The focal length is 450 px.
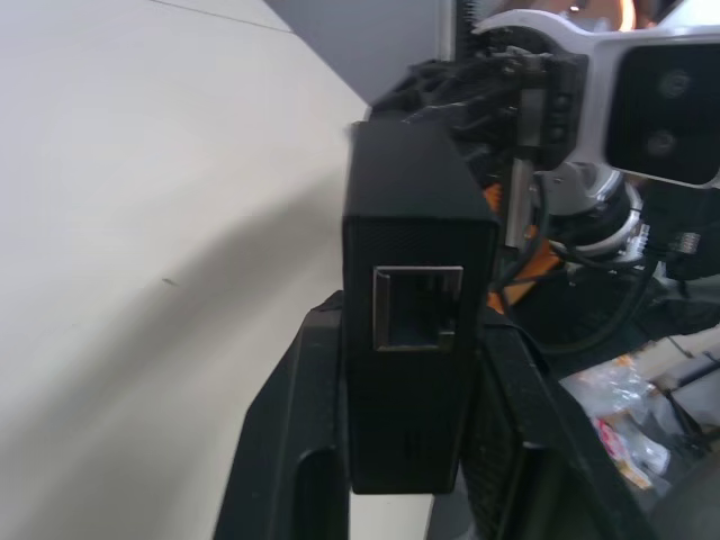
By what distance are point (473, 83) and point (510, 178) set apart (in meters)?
0.035

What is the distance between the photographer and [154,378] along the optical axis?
0.545 ft

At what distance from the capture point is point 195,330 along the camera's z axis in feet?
0.632

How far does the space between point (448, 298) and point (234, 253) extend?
19.3cm

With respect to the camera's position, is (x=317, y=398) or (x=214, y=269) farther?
(x=214, y=269)

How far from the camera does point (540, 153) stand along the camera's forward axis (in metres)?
0.150

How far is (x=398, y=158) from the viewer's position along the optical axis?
80 millimetres

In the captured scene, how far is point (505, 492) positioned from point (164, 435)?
0.132 m

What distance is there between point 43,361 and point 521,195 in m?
0.174

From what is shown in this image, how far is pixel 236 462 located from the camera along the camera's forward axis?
0.191ft

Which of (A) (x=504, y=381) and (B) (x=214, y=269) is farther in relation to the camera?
(B) (x=214, y=269)

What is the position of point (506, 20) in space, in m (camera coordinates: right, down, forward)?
(0.052, -0.089, 0.156)

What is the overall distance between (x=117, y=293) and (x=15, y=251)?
3.7cm

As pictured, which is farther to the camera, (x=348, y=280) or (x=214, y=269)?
(x=214, y=269)

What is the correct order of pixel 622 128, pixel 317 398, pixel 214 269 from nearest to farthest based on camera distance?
pixel 317 398 → pixel 622 128 → pixel 214 269

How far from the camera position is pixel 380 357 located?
0.070 meters

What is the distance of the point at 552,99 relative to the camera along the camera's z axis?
0.467ft

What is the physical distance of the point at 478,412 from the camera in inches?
2.84

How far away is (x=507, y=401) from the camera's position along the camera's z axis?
0.064 metres

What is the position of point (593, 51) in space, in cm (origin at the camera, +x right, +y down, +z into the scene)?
(7.4, -7.0, 13.9)

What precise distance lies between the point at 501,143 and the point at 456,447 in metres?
0.108

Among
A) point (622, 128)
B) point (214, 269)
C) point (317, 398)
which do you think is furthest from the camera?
point (214, 269)

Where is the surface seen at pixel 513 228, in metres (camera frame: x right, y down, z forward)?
(0.058, -0.016, 0.168)
